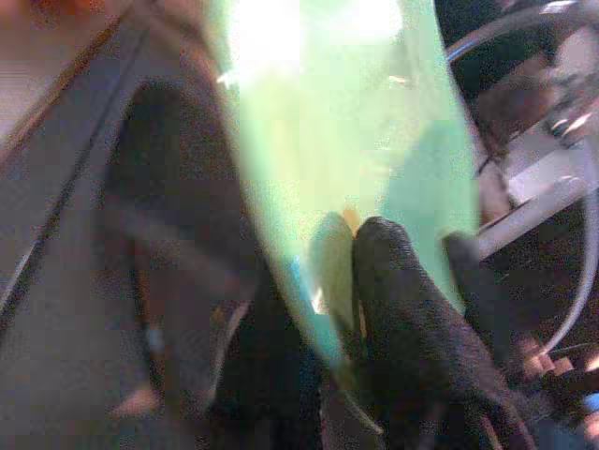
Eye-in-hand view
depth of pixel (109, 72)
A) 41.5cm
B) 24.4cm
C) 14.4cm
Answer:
B)
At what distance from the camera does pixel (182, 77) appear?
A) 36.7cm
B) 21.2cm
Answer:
A)
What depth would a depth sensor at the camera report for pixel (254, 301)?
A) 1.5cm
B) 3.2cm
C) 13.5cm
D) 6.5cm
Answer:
D)
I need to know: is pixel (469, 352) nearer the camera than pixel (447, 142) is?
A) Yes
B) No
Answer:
A)
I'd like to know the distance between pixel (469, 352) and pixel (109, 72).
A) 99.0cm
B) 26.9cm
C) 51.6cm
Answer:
B)
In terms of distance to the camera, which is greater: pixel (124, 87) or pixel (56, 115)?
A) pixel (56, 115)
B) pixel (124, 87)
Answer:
B)
